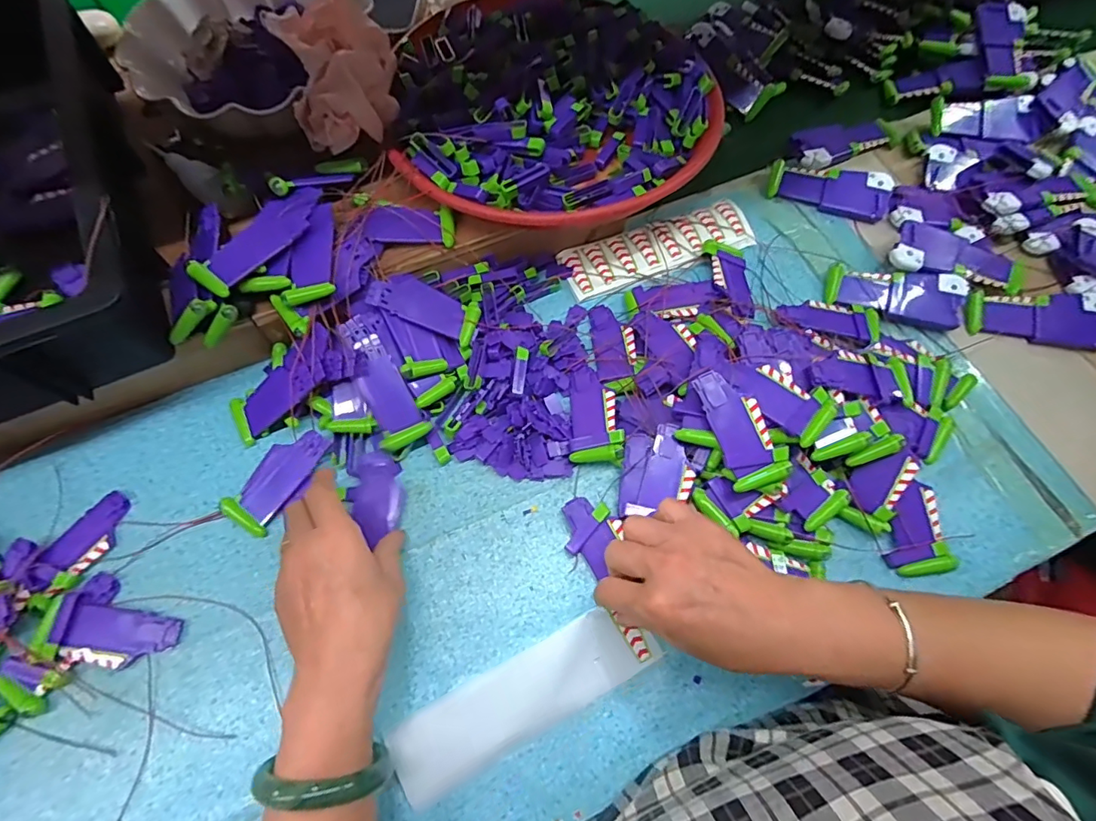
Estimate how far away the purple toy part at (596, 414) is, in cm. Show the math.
Edge pixels: (588, 365), (587, 464)
True span: about 8.3 cm
Apparent span = sqrt((588 - 587)^2 + (464 - 365)^2) = 99 px
Focal length: about 510 px
Depth = focal length * true span / apparent span = 510 * 8.3 / 99 = 42.8 cm
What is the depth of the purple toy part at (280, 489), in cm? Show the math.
Edge pixels: (314, 430), (237, 525)
True span: about 9.7 cm
Apparent span = sqrt((314 - 237)^2 + (525 - 430)^2) = 122 px
Depth = focal length * true span / apparent span = 510 * 9.7 / 122 = 40.5 cm
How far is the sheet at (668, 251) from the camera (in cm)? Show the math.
Edge pixels: (567, 280), (748, 222)
True span: about 18.9 cm
Apparent span = sqrt((748 - 567)^2 + (280 - 222)^2) = 190 px
Depth = focal length * true span / apparent span = 510 * 18.9 / 190 = 50.7 cm
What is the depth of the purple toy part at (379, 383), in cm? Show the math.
Edge pixels: (339, 325), (411, 444)
True span: about 11.1 cm
Apparent span = sqrt((411 - 339)^2 + (444 - 325)^2) = 139 px
Depth = focal length * true span / apparent span = 510 * 11.1 / 139 = 40.7 cm
